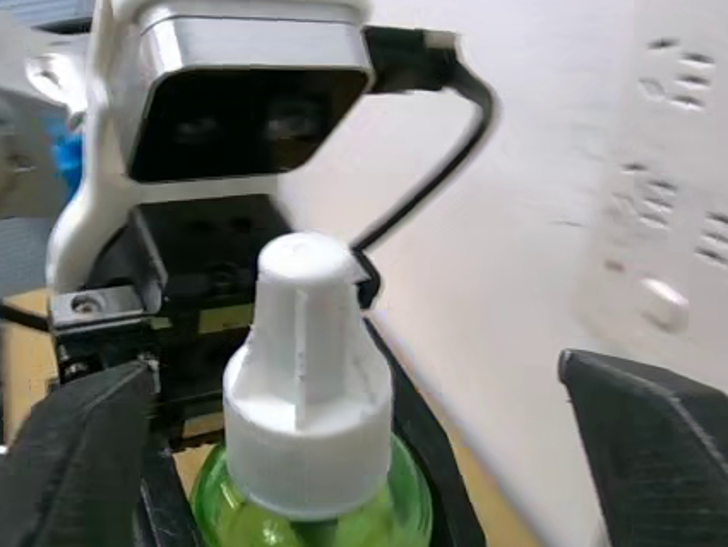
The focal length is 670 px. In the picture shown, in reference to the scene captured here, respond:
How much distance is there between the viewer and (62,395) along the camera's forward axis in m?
0.083

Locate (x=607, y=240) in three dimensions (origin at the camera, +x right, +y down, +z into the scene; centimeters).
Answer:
(9.0, -1.2, 25.6)

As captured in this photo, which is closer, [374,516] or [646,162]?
[374,516]

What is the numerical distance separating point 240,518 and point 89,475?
0.045 m

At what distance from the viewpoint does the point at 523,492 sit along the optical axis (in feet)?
1.359

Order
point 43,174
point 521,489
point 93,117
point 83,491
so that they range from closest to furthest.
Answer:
point 83,491 → point 93,117 → point 43,174 → point 521,489

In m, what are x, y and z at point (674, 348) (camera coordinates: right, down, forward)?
(0.106, 0.026, 0.237)

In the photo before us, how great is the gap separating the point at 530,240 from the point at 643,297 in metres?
0.101

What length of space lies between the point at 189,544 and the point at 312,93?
84 millimetres

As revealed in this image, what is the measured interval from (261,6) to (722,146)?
15.3 cm

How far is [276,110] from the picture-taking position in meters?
0.123

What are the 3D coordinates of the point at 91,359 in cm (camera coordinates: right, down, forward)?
(-6.0, 1.9, 14.1)

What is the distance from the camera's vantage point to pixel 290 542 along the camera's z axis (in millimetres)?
106

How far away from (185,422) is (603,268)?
0.172 metres

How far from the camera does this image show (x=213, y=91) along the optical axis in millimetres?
111

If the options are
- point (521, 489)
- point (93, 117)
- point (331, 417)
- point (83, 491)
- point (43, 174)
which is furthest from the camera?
point (521, 489)

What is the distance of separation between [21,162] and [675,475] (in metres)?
0.208

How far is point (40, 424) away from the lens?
0.074 m

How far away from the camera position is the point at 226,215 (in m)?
0.153

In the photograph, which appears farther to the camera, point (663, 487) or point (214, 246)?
point (214, 246)

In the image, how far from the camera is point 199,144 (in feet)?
0.408

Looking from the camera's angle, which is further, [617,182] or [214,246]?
[617,182]

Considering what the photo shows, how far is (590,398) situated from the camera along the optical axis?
0.098 metres
